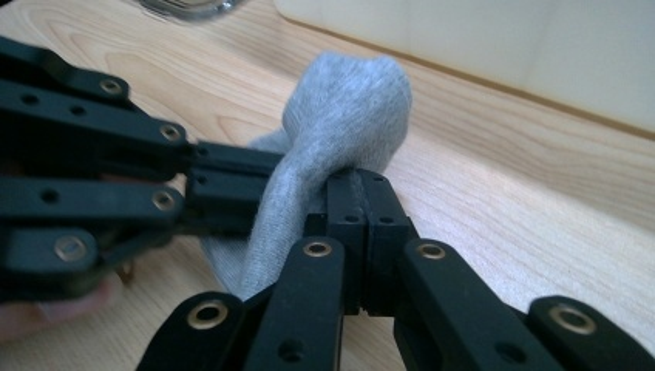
Q1. Depth check: which is nearer the camera, pixel (589,36) or pixel (153,104)? Answer in a sentence.
A1. Of pixel (589,36) and pixel (153,104), the one in front from the camera's view is pixel (589,36).

Q2. If you stretched a string from pixel (573,42) straight to pixel (589,36), how long would it be? Answer in a sentence.
A2. Pixel (573,42) and pixel (589,36) are 0.005 m apart.

Q3. If you stretched a string from pixel (153,104) straight to pixel (96,124), how long would it be? Answer in a sentence.
A3. The vector from pixel (153,104) to pixel (96,124) has a length of 0.112 m.

Q4. How far away from the viewer does pixel (96,124) sit? Answer in a sentence.
A4. The camera depth at pixel (96,124) is 0.092 m.

Q5. Can you tell how far pixel (573,42) is from the camera? Answer in a sentence.
A5. The estimated depth of pixel (573,42) from the camera is 0.117 m.

Q6. Can you tell how far pixel (206,17) is from the camera? Answer in a sentence.
A6. The distance between the lens and pixel (206,17) is 0.240 m.

Q7. What is the Euclidean distance between pixel (473,209) and pixel (260,45)? Answer in a sentence.
A7. The actual distance between pixel (473,209) and pixel (260,45) is close to 0.160 m.

Q8. which is deeper pixel (473,209) or pixel (260,45)
Answer in a sentence.
A8. Of pixel (473,209) and pixel (260,45), the one sitting further away is pixel (260,45).

